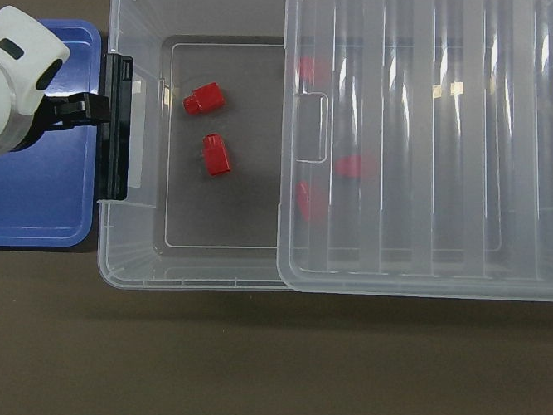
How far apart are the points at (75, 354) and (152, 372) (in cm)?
11.5
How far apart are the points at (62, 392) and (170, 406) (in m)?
0.156
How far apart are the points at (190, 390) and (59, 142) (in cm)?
41.1
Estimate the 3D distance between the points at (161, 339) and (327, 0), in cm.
53.0
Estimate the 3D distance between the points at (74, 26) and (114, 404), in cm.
55.5
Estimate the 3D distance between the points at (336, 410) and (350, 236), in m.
0.305
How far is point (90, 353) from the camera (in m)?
0.821
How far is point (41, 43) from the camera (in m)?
0.471
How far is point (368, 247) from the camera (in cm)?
66.9
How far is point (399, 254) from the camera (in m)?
0.661
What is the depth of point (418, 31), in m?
0.698
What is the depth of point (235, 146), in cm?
85.3
